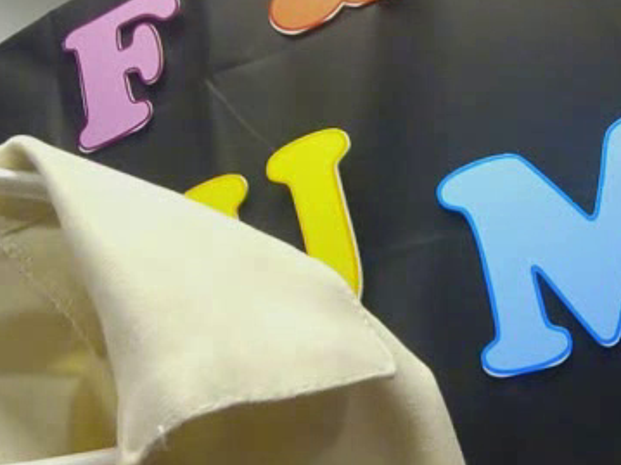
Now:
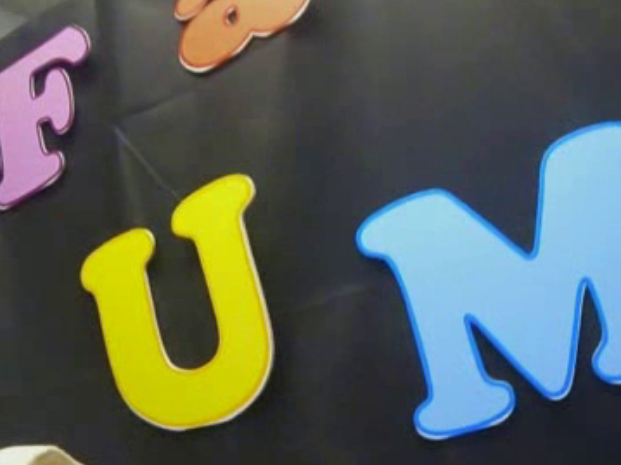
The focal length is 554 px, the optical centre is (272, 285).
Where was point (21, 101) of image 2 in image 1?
[107, 52]
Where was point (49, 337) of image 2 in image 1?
hidden
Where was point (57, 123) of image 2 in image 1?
[146, 74]
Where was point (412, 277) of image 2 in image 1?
[486, 230]
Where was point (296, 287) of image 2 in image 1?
[381, 233]
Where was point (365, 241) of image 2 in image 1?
[445, 195]
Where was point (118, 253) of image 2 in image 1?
[210, 194]
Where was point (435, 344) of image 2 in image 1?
[504, 291]
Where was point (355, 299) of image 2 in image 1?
[434, 247]
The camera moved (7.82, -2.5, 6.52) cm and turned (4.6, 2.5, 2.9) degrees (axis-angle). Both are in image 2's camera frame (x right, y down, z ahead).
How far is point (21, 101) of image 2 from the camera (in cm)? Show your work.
In image 1: (107, 52)
Lens distortion: too large to triangulate
Depth by eye ≈ 89.4 cm
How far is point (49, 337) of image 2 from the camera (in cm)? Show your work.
In image 1: hidden, so can't triangulate
Depth by eye ≈ 74.0 cm
